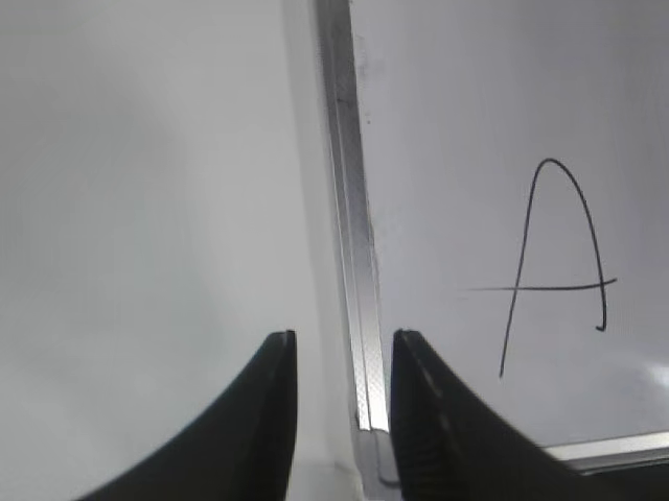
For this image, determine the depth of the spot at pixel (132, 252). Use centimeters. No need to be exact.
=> 28 centimeters.
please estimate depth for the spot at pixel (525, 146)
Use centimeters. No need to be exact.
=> 29 centimeters.
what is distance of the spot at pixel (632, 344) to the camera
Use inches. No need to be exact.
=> 12 inches.
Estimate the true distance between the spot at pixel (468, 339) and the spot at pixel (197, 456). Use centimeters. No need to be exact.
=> 25 centimeters.
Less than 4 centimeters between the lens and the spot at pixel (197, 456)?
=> No.
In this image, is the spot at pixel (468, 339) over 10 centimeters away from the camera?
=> Yes.
